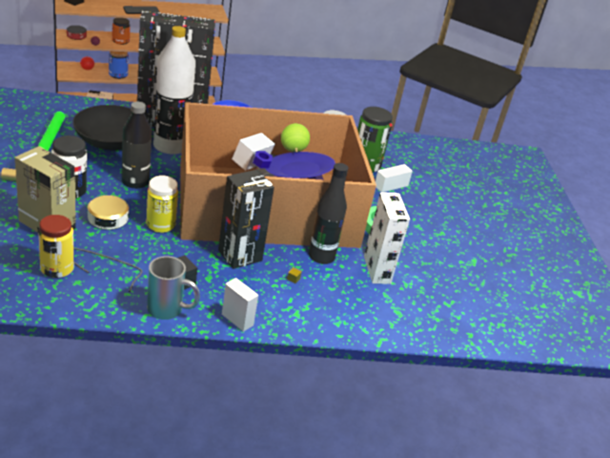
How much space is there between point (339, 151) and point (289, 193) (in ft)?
1.13

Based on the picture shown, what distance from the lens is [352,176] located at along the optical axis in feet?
6.15

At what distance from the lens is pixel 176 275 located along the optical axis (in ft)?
5.02

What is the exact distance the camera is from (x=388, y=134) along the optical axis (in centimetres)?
200.9

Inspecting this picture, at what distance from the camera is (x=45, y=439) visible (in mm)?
2186

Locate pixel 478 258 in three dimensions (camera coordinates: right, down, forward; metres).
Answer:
(0.400, 0.067, 1.838)

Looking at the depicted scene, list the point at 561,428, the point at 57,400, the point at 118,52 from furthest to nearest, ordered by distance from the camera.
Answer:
1. the point at 118,52
2. the point at 561,428
3. the point at 57,400

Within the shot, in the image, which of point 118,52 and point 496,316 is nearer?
point 496,316

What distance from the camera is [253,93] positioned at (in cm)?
399.5

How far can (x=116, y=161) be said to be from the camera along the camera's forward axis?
192.2cm

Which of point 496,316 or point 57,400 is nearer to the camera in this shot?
point 496,316

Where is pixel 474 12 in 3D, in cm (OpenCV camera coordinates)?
(74.7, -95.4, 353.4)

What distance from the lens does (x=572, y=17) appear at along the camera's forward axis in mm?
4702

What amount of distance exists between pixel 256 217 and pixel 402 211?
29.7cm

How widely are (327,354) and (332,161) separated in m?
0.48

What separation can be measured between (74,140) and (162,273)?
41.1cm

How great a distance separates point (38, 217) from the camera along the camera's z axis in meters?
1.64

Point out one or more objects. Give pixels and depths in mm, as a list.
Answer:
- box (250, 150): 1807 mm
- mug (168, 290): 1476 mm
